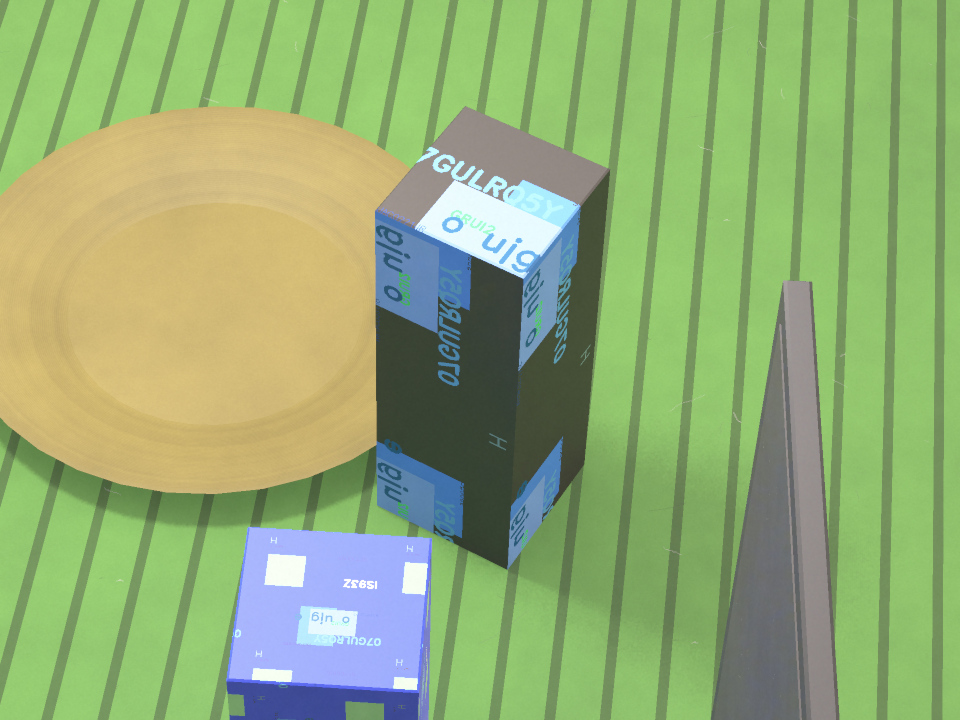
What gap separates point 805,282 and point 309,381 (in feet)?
1.898

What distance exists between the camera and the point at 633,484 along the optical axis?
127.0 cm

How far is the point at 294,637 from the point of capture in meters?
0.986

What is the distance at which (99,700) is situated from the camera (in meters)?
1.186

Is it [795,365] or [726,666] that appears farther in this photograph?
[726,666]

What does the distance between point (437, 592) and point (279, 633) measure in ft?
0.809

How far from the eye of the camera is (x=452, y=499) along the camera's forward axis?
122.0 centimetres

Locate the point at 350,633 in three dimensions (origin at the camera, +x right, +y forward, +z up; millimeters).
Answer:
(-47, 988, -99)

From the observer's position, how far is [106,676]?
1.194 metres

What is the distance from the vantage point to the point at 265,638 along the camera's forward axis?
3.233 ft

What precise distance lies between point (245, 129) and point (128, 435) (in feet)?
0.655

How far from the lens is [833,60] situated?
145.7 centimetres

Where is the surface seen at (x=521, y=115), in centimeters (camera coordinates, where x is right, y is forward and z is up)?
(2.2, 142.5, 12.8)

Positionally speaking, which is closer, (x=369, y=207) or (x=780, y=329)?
(x=780, y=329)

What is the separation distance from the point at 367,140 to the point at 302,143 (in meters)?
0.033

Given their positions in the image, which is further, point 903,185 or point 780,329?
point 903,185

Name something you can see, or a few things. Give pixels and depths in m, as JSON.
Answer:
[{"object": "plate", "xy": [195, 299], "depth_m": 1.332}]

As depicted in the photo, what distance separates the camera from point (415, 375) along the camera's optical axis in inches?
46.06
